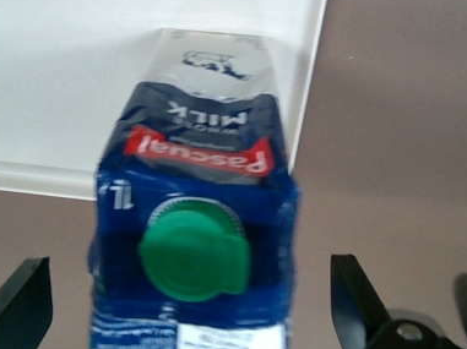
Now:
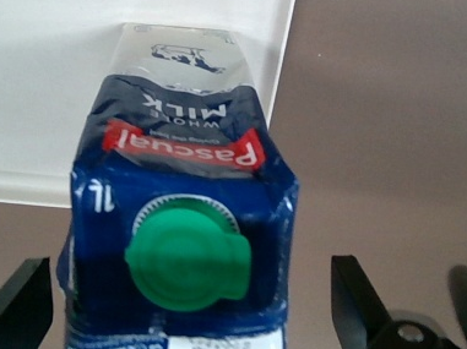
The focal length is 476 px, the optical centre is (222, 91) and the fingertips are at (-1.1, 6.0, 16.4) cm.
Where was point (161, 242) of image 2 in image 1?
[170, 239]
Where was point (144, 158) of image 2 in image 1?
[161, 163]
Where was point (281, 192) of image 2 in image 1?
[281, 199]
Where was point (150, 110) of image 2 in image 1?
[172, 117]
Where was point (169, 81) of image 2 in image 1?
[196, 88]
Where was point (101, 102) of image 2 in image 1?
[129, 108]
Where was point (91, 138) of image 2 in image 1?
[116, 143]
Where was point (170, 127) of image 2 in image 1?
[191, 133]
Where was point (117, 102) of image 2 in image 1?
[143, 108]
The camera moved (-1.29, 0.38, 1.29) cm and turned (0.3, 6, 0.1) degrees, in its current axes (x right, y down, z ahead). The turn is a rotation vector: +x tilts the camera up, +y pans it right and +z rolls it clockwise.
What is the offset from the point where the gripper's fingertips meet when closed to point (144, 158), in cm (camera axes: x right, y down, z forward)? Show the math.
Match in image 1: (161, 163)
Lens distortion: small
Without the rotation = (161, 163) rotated by (-0.3, -6, -0.1) degrees = (110, 167)
Shift in x = 110 - 144 = -34 px
Pixels from centre = 110 - 222 = -112 px
Depth = (focal length * move right - pixels from centre * move ahead) / shift = (476 * (-1.29) - (-112) * 1.29) / (-34) = (-614.04 - (-144.48)) / (-34) = -469.56 / (-34) = 13.8 cm
Right of the camera = (x - centre x) * depth / focal length = (144 - 222) * 13.8 / 476 = -2.3 cm
Down from the camera = (y - centre y) * depth / focal length = (158 - 91) * 13.8 / 476 = 1.9 cm
From the fingertips = (right, down, depth) - fingertips = (-2.3, 1.9, 13.8) - (-1.1, 6.0, 16.4) = (-1.2, -4.1, -2.6) cm
Between the fingers? no
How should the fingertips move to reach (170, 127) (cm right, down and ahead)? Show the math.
Match in image 1: (191, 133)
Lens distortion: small
Without the rotation = (191, 133) rotated by (-0.3, -6, -0.1) degrees = (140, 136)
Shift in x = 140 - 170 = -30 px
Pixels from centre = 140 - 222 = -82 px
Depth = (focal length * move right - pixels from centre * move ahead) / shift = (476 * (-1.29) - (-82) * 1.29) / (-30) = (-614.04 - (-105.78)) / (-30) = -508.26 / (-30) = 16.9 cm
Right of the camera = (x - centre x) * depth / focal length = (170 - 222) * 16.9 / 476 = -1.8 cm
Down from the camera = (y - centre y) * depth / focal length = (127 - 91) * 16.9 / 476 = 1.3 cm
From the fingertips = (right, down, depth) - fingertips = (-1.8, 1.3, 16.9) - (-1.1, 6.0, 16.4) = (-0.7, -4.7, 0.5) cm
Between the fingers? no
